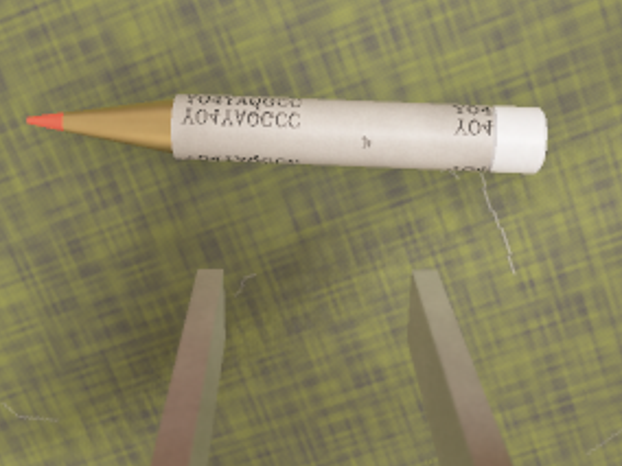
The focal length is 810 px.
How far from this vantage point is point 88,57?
0.231 m

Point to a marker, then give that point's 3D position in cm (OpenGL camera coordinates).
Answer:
(323, 132), at (0.3, 2.7, -21.6)

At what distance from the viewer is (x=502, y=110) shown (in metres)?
0.218

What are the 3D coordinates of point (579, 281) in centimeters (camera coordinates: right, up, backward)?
(8.0, -1.4, -24.2)

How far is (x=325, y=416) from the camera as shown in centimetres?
25.5

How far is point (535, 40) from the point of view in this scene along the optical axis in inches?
8.91

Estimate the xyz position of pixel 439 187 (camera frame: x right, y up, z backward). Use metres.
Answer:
(0.038, 0.014, -0.237)

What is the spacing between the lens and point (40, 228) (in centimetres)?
24.4

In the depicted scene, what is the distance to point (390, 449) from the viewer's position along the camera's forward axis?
257 mm

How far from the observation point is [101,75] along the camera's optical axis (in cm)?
23.2

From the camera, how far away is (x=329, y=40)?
0.228m
